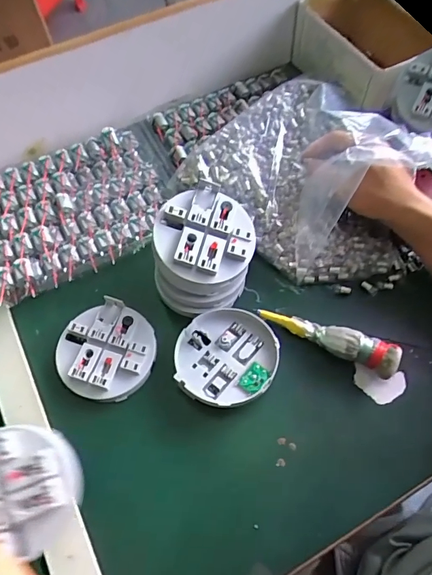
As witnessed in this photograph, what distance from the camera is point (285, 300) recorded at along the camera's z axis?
19.69 inches

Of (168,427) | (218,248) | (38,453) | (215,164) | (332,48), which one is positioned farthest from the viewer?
(332,48)

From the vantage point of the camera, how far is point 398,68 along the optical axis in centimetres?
54.1

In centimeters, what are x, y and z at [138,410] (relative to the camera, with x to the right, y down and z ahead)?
(-8.6, 13.5, 47.2)

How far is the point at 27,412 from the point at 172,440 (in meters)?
0.156

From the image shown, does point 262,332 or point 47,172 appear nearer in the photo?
point 262,332

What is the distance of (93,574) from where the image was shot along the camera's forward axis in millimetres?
381

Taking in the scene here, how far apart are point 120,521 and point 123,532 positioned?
12 mm

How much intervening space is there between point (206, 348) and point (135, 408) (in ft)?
0.345

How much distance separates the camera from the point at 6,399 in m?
0.457

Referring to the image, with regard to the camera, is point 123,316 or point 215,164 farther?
point 215,164

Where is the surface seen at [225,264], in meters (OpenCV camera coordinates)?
(0.009, -0.023, 0.426)

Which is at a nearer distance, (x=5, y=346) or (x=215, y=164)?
(x=5, y=346)

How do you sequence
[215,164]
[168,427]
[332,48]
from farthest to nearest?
[332,48], [215,164], [168,427]

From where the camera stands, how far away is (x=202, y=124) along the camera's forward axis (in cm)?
61.5

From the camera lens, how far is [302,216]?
515 millimetres

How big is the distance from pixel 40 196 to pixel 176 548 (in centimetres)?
43.1

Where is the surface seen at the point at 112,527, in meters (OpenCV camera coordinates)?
(-0.108, 0.249, 0.446)

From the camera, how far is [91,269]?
508mm

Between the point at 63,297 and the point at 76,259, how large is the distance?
0.154 ft

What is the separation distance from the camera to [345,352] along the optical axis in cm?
43.8

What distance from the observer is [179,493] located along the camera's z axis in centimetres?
46.5
